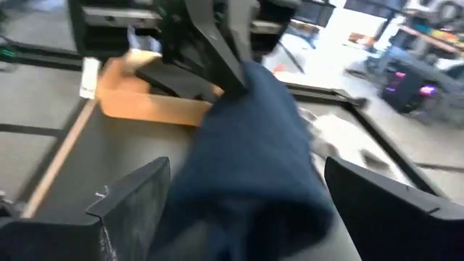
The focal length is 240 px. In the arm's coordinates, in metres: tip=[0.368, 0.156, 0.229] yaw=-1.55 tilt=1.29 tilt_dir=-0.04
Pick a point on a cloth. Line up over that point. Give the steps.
Cloth: at (250, 138)
Where the gripper would land: below the image
Gap right in the image ~ 0.002 m
Gap up in the image ~ 0.029 m
Image right, in the arm's axes = (cos(yaw), sin(yaw)) = (cos(-1.55), sin(-1.55)) = (0.021, -1.000)
Image up, in the arm's axes = (-sin(yaw), cos(yaw)) = (1.000, 0.021)
Move = gap right * image right + gap up * image up = 0.002 * (0.021, -1.000) + 0.029 * (1.000, 0.021) = (0.029, -0.001) m
Target = tip + move = (0.368, 0.156) + (0.029, -0.001) = (0.397, 0.155) m
Length of the move = sqrt(0.029**2 + (-0.001)**2) = 0.029 m
Already lined up (within 0.02 m)? 0.029 >= 0.02, so no
